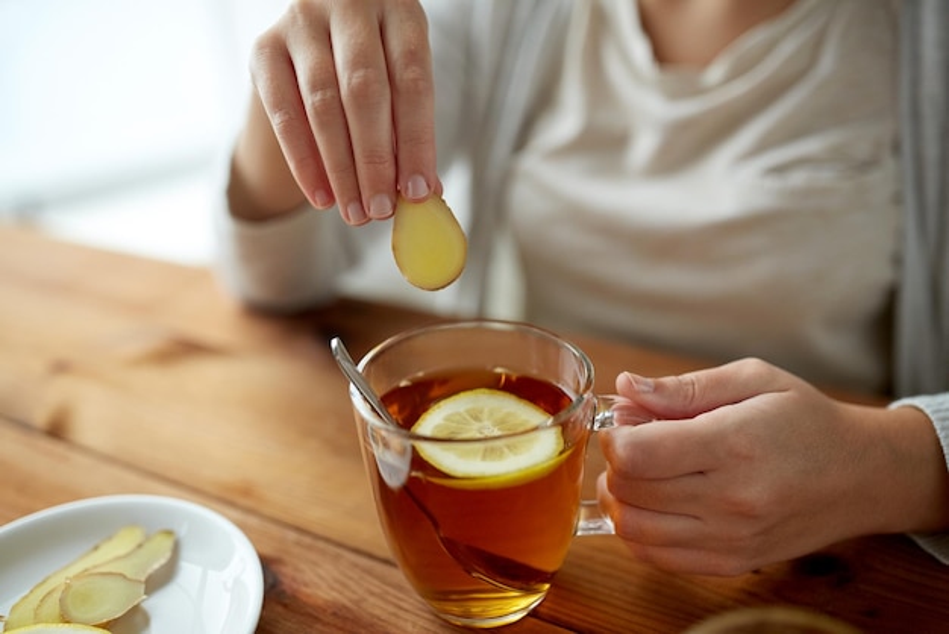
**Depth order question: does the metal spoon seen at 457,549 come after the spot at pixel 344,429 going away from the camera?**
No.

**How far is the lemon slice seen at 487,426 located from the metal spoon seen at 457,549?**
They're about 4.6 cm apart.

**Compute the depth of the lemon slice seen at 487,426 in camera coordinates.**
It's about 51.8 cm away.

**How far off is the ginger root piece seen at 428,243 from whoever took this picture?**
I'd estimate 54.8 cm.

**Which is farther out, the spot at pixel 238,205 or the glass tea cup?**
The spot at pixel 238,205 is further.

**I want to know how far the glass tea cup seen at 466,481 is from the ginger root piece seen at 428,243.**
Looks like 10.7 cm.

